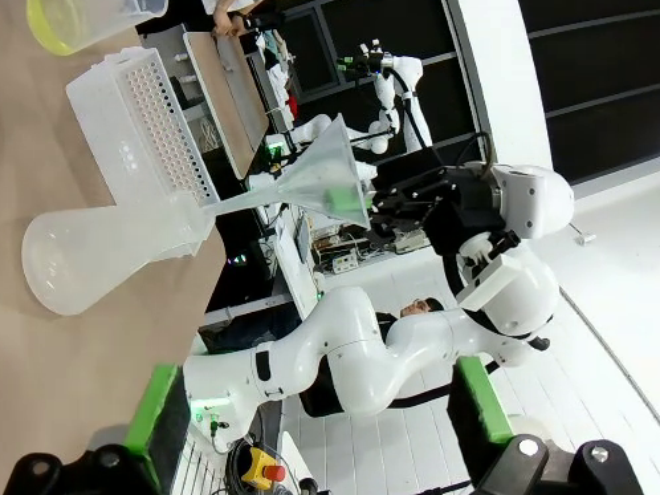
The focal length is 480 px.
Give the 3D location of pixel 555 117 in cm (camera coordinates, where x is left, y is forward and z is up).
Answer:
(-224.0, 426.8, 127.1)

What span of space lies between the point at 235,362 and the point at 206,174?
0.361 metres

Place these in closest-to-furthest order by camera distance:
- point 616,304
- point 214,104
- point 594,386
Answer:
point 214,104 → point 594,386 → point 616,304

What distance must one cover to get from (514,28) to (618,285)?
247.2 cm

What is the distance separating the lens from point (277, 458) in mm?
1114

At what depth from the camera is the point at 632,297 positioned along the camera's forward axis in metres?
3.133

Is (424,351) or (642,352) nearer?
(424,351)

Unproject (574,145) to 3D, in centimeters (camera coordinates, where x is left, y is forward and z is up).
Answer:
(-249.3, 437.6, 102.5)

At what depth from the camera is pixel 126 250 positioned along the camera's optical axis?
393mm

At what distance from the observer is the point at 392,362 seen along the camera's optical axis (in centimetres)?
82.5

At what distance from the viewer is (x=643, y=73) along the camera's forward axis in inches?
157.81

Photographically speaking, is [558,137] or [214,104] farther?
[558,137]

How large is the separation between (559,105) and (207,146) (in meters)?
3.707

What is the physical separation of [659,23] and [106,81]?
17.591 ft

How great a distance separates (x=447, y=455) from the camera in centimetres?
271.4

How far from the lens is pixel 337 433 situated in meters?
3.153

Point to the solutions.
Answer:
(57,13)

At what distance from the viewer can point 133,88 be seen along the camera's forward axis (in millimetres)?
715
